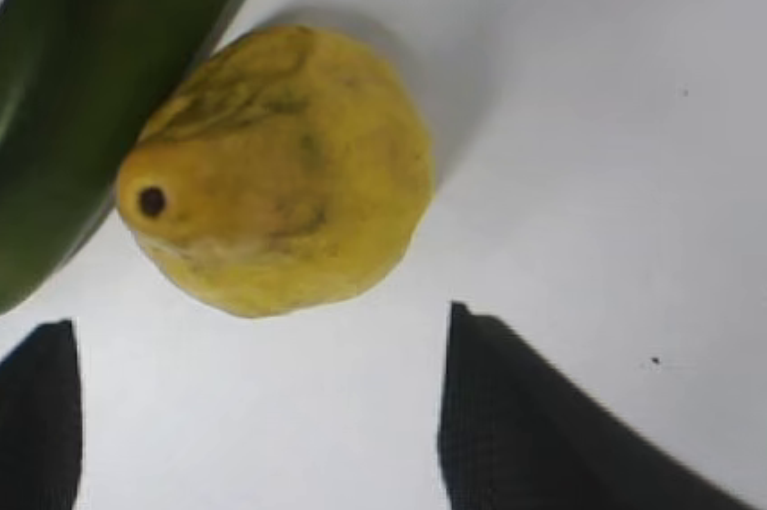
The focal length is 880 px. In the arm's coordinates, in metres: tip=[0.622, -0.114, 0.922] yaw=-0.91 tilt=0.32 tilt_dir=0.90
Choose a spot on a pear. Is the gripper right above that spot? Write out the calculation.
Pear: at (287, 167)
Spot straight below the gripper: (280, 282)
Error right in the picture: about 0.002 m
Error up in the picture: about 0.025 m
Picture right, in the arm's axes = (cos(yaw), sin(yaw)) = (cos(-0.91), sin(-0.91)) = (0.614, -0.790)
Picture up, in the arm's axes = (-sin(yaw), cos(yaw)) = (0.790, 0.614)
Move = error right * picture right + error up * picture up = 0.002 * (0.614, -0.790) + 0.025 * (0.790, 0.614) = (0.021, 0.014) m
Goal = tip + move = (0.622, -0.114) + (0.021, 0.014) = (0.643, -0.100) m
Length of the move = sqrt(0.021^2 + 0.014^2) = 0.025 m
Lined up (within 0.02 m)? 0.025 >= 0.02, so no
